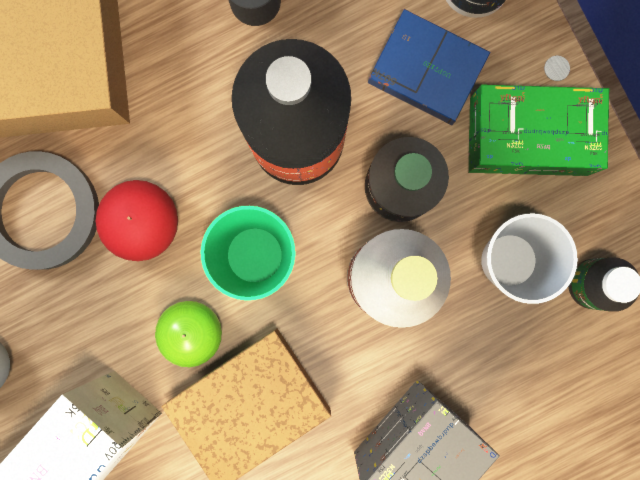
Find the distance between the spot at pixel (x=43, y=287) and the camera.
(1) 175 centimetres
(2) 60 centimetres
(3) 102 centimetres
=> 3
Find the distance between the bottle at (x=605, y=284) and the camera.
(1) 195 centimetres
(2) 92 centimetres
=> 2
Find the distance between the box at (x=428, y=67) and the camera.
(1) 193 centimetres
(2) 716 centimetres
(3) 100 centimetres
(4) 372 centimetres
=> 3
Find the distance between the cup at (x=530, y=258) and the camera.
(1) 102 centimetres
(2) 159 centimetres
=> 1
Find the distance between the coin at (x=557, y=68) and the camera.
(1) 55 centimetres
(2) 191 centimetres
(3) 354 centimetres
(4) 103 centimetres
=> 4
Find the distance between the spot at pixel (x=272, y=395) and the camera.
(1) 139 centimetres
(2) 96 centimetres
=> 2
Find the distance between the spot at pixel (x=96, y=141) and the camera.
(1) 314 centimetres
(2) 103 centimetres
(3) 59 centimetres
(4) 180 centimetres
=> 2
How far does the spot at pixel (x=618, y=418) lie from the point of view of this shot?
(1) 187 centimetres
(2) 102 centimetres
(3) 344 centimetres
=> 2
